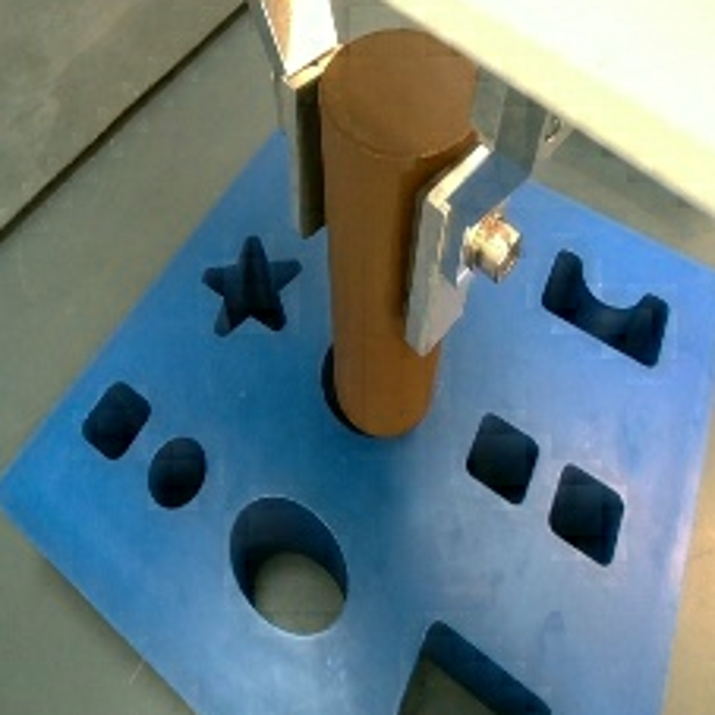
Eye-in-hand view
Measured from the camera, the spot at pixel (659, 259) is 23 cm away.
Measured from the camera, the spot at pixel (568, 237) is 24 cm away.
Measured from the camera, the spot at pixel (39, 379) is 26 cm away.
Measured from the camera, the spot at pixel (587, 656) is 16 cm away.
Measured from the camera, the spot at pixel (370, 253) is 14 cm away.
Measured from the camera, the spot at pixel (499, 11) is 7 cm away.
